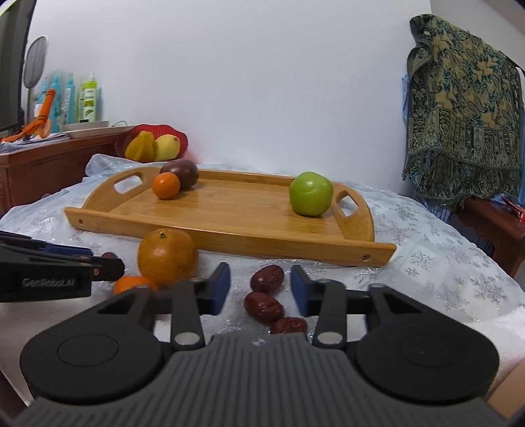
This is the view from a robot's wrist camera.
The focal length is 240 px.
Picture a shutter sliding up over the image from the bottom. Which gets covered first: the large orange seen at (168, 255) or the green apple?
=> the large orange
If a pointer landed on the green apple when it was meant for the large orange seen at (168, 255), which direction would correct it, right or left?
=> left
Suppose this photo were printed on window glass so it reads correctly from indoors. Seen from indoors, is the green apple to the left or right of the large orange seen at (168, 255)?
=> right
